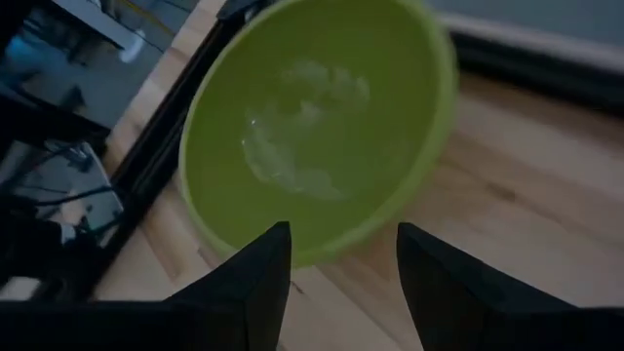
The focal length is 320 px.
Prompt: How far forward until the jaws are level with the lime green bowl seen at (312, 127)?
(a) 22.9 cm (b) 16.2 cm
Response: b

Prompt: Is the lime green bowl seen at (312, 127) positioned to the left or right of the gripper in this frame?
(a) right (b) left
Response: b

